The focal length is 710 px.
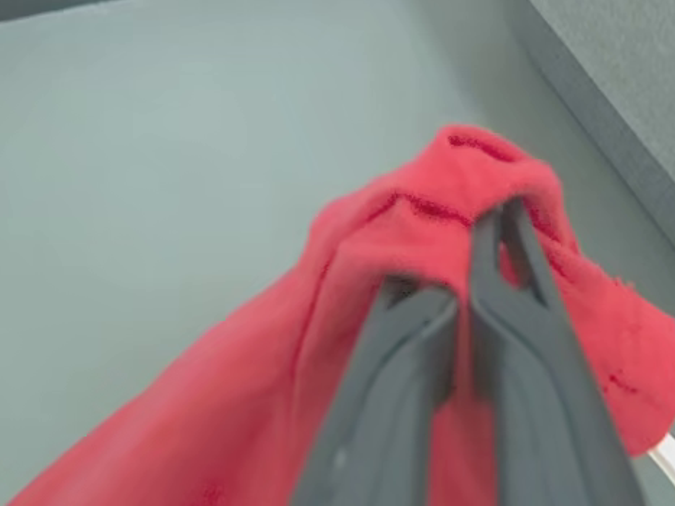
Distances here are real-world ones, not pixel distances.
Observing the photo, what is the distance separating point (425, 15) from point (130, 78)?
22.7 cm

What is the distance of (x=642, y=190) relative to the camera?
430 mm

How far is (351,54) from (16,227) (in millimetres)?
246

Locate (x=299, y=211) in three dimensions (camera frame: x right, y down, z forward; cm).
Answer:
(-2.3, -2.7, 46.6)

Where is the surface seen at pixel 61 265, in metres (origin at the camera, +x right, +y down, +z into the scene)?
(-0.153, 0.005, 0.434)

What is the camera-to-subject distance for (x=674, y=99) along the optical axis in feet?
1.18

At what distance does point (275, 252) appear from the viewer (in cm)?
45.2

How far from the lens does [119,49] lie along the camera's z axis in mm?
493

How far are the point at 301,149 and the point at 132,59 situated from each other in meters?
0.13

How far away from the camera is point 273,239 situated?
45.6 cm

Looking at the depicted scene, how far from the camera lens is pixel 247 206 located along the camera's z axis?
46.3 cm

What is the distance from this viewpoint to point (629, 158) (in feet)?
1.39

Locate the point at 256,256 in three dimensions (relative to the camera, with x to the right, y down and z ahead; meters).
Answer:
(-0.047, 0.001, 0.450)

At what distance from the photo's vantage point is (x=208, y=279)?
441 mm

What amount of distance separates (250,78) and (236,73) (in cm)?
1.1

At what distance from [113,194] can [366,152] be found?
0.16 m

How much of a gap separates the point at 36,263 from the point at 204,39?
0.614 ft

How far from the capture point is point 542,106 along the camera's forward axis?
0.52 metres
